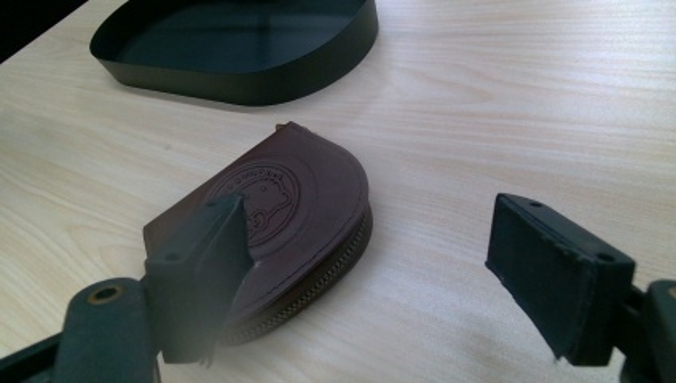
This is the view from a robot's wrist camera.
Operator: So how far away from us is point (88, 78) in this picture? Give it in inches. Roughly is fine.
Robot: That's 14 inches.
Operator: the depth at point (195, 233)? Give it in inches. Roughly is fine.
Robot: I'd say 3 inches.
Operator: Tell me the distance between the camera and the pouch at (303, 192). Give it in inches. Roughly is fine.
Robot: 6 inches, roughly.
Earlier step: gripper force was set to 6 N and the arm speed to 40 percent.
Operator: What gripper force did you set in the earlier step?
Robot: The gripper force was set to 6 N.
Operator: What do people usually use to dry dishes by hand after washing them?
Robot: A dish towel
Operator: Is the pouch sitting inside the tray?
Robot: No, the pouch is on the table, outside the tray.
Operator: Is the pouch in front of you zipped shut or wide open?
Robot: Zipped shut
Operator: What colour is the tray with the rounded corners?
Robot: Black
